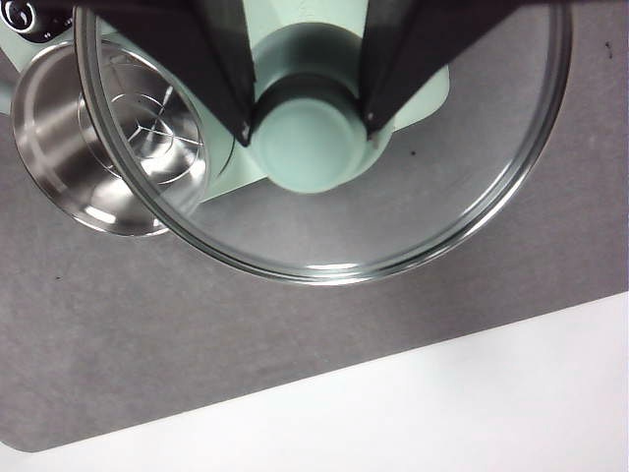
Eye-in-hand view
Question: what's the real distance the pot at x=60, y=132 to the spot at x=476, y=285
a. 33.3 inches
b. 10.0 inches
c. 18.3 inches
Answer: c

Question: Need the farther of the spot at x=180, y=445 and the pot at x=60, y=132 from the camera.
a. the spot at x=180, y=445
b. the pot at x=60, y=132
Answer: a

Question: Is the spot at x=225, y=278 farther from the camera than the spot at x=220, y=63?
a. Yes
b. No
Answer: a

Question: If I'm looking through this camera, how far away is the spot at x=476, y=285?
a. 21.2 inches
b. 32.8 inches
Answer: a

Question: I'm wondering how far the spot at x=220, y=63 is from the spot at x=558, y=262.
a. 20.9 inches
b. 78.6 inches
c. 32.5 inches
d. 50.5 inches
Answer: a

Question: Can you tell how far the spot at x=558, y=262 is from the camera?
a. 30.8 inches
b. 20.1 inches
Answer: b

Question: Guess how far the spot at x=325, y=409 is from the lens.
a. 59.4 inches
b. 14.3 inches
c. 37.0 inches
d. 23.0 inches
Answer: d

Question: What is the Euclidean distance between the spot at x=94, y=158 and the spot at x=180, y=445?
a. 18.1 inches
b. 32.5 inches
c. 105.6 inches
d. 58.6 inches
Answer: a

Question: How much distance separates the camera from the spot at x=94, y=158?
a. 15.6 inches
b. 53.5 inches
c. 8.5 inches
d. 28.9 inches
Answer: a

